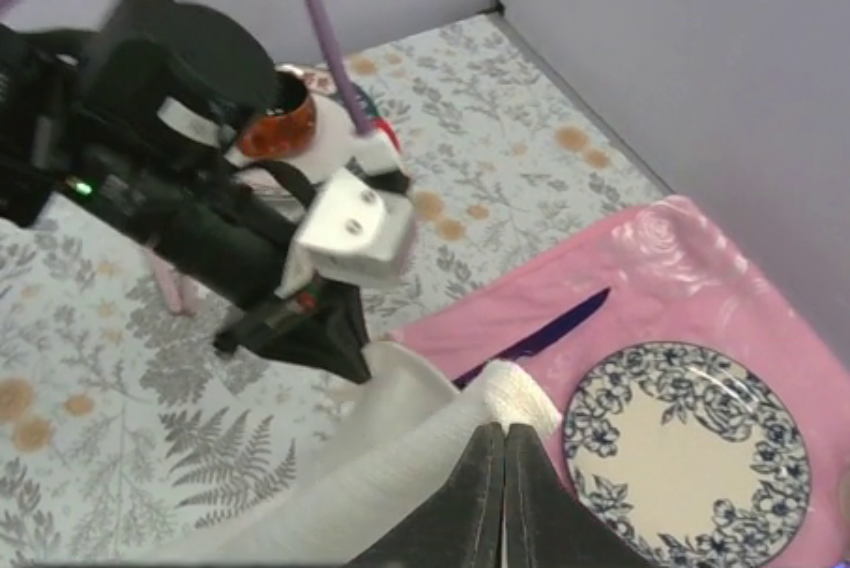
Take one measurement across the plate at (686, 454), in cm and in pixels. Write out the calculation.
True size ~ 21.3 cm
Opposite edges: (593, 370), (785, 544)
Size in the image = sqrt((785 - 593)**2 + (544 - 370)**2) = 259 px
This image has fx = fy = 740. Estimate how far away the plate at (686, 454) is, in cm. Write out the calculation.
Distance = focal length * true size / size in the image = 740 * 21.3 / 259 = 60.9 cm
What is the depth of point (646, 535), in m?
0.594
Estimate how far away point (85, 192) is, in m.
0.345
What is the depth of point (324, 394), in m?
0.629
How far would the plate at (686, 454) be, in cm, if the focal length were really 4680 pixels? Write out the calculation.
Distance = focal length * true size / size in the image = 4680 * 21.3 / 259 = 384.9 cm
